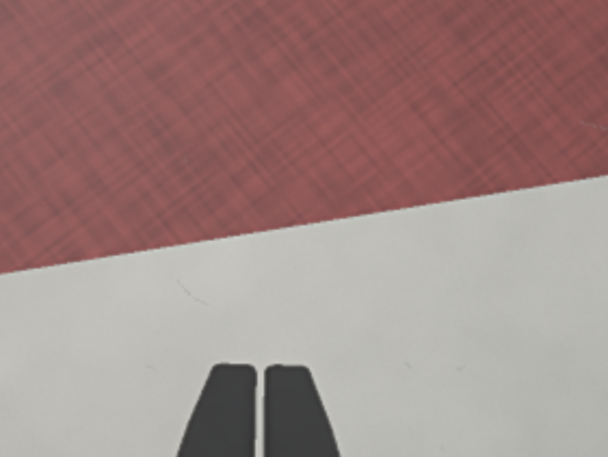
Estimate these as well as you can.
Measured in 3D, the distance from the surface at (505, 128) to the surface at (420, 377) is 8.8 centimeters.
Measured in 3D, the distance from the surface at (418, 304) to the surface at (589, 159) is 7.7 centimeters.
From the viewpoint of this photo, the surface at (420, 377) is 24.2 centimeters away.
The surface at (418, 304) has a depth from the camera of 24.8 centimeters.
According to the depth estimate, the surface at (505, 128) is 26.8 centimeters from the camera.
